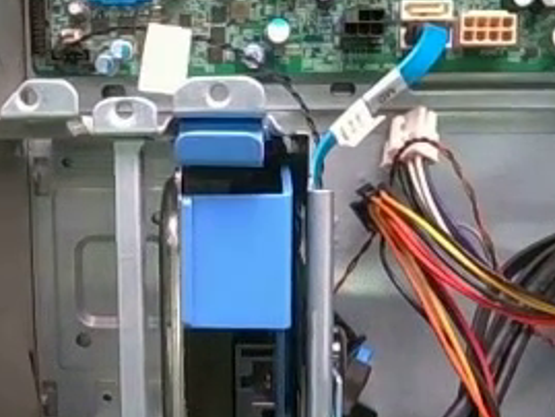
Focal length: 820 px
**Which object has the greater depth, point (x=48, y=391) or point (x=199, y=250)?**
point (x=48, y=391)

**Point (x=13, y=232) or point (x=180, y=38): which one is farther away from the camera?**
point (x=13, y=232)

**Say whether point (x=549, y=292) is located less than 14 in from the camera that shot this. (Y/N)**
Y

